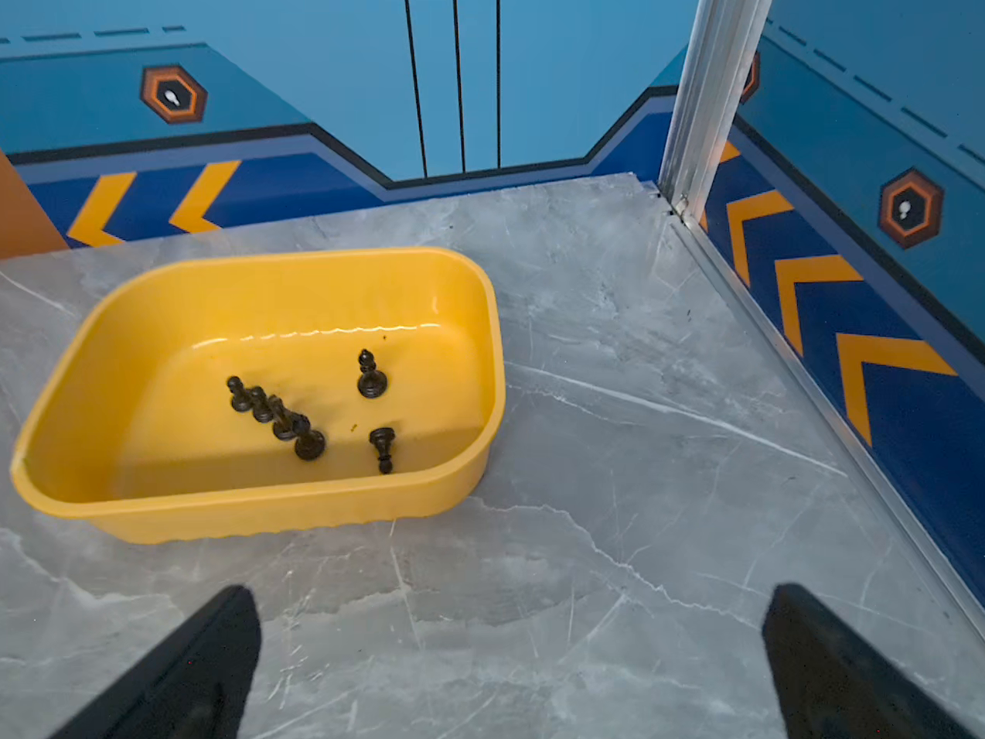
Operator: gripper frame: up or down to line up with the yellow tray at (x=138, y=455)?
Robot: down
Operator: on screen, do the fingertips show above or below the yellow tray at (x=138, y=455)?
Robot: below
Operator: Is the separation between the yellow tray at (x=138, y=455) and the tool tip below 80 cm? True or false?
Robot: true
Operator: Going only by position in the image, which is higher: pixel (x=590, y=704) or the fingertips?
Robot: the fingertips
